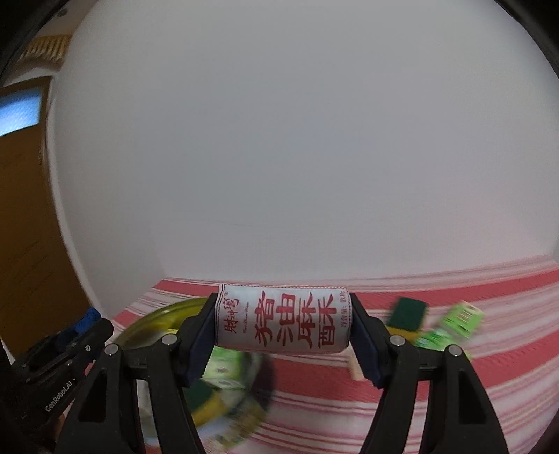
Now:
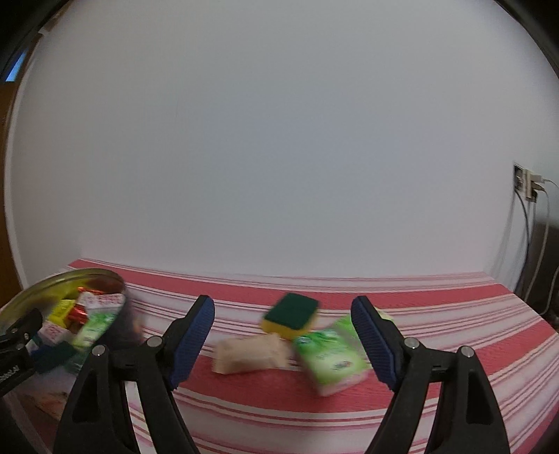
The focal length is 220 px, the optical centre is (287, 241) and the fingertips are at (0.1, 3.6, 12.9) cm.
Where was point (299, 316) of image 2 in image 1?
[413, 319]
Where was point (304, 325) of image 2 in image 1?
[418, 327]
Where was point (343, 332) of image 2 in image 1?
[450, 330]
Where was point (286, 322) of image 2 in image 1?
[406, 326]
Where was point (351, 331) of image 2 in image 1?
[455, 328]
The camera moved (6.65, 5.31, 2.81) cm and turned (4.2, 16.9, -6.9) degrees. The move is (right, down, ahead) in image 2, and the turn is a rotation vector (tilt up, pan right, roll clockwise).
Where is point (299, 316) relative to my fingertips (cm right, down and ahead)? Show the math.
Match in image 1: (413, 319)
Lens distortion: too large to triangulate
Depth by eye ≈ 24.6 cm
Right of the camera ≈ 1.4 cm
Down from the camera ≈ 8.9 cm
Offset = (right, down, depth) - fingertips = (1.4, 8.9, 24.6) - (0.1, 3.6, 12.9) = (1.3, 5.3, 11.7) cm
Between the fingers? no
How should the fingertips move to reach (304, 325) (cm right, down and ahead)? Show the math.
Match in image 1: (418, 327)
Lens distortion: too large to triangulate
Depth by eye ≈ 23.5 cm
Right of the camera ≈ 1.9 cm
Down from the camera ≈ 9.6 cm
Offset = (right, down, depth) - fingertips = (1.9, 9.6, 23.5) - (0.1, 3.6, 12.9) = (1.8, 6.0, 10.6) cm
Between the fingers? no
